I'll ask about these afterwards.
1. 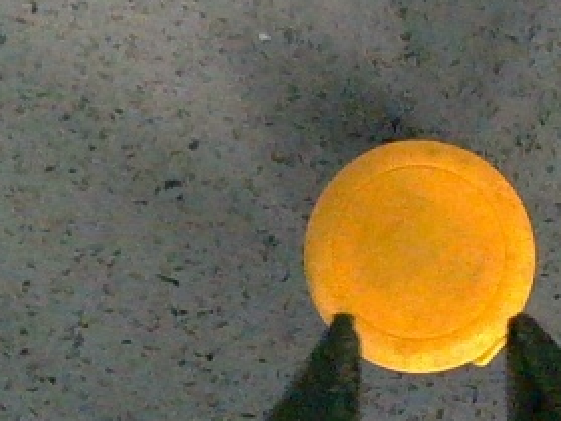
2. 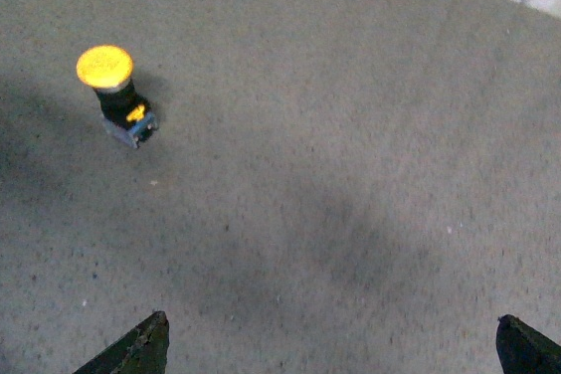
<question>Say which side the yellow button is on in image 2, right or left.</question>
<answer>Left</answer>
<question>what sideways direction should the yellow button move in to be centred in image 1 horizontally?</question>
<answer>Left</answer>
